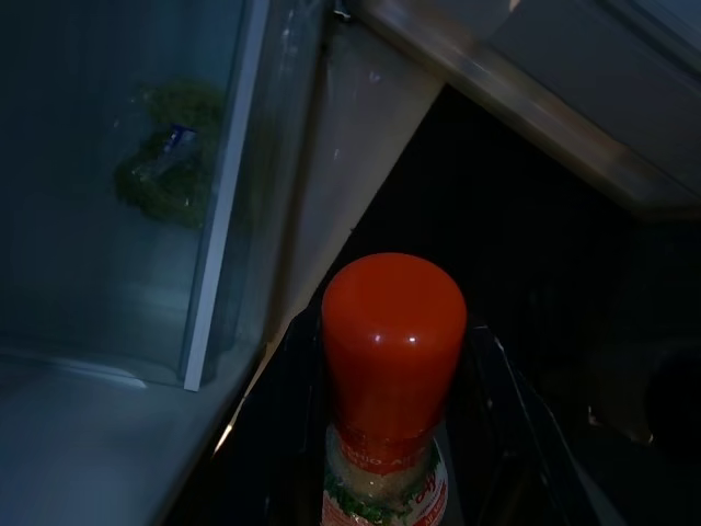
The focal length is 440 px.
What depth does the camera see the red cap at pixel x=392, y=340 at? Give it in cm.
Its depth is about 6.9 cm.

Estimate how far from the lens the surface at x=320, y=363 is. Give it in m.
0.077 m or so.

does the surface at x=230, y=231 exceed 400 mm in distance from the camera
No

